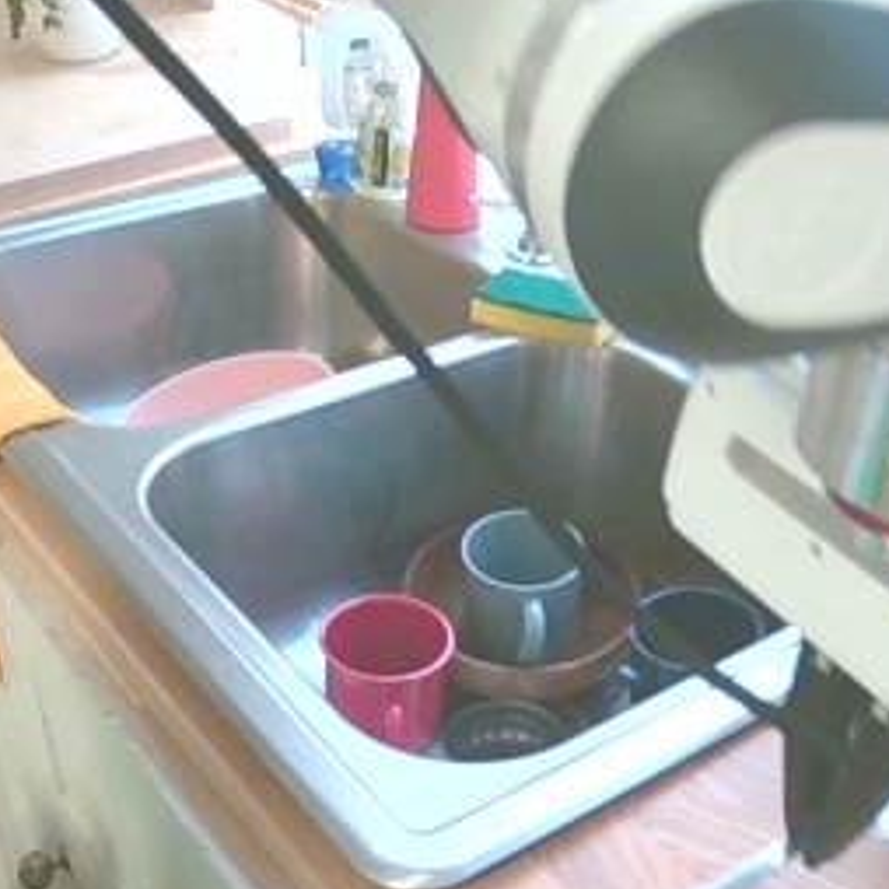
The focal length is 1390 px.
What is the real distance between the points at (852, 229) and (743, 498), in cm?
18.1
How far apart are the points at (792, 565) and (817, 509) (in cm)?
2.3
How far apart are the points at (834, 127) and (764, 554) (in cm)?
20.7
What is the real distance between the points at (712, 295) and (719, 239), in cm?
1.2
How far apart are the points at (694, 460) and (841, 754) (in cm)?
11.2
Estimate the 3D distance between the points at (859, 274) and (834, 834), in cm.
24.6
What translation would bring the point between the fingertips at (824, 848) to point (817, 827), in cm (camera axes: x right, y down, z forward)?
-0.7, -1.1, -1.8
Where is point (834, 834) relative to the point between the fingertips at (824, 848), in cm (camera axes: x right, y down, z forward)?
-0.4, -1.0, -2.5
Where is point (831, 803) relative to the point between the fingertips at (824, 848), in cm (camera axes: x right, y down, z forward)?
-0.6, -2.2, -2.8
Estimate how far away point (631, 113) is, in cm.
28.4
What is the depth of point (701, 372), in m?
0.470
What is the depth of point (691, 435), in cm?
48.3
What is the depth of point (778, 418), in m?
0.440
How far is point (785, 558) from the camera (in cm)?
45.6
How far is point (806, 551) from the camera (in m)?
0.446
